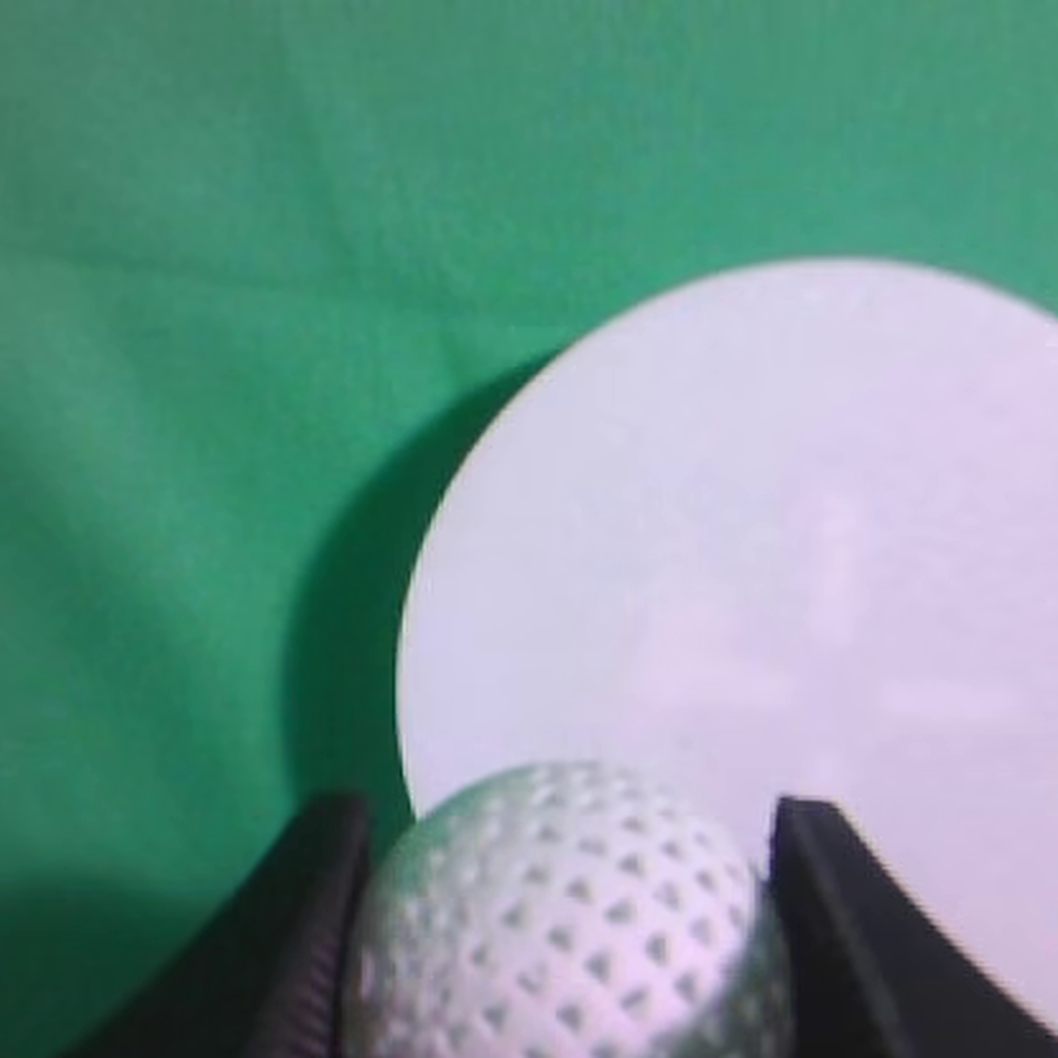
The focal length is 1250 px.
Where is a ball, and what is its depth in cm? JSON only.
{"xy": [572, 1018], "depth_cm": 9.0}
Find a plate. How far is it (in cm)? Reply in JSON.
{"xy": [862, 585], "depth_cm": 17.6}
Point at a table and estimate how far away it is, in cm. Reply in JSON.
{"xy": [21, 457], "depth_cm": 20.3}
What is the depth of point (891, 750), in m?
0.176
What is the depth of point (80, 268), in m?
0.202
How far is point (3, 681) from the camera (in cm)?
20.2
